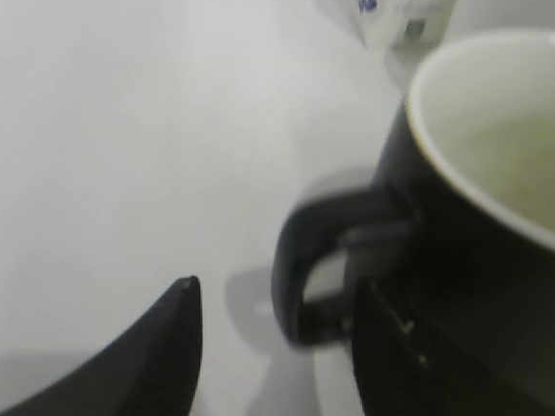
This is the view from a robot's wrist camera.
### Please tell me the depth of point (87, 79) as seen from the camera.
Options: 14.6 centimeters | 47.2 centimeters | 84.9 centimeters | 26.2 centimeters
26.2 centimeters

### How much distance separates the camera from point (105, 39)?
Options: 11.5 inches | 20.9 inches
11.5 inches

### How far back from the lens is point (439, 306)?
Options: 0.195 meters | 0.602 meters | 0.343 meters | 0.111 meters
0.111 meters

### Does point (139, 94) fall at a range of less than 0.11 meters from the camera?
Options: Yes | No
No

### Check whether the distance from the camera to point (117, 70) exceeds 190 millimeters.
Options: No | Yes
Yes

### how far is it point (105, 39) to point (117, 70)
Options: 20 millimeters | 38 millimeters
38 millimeters

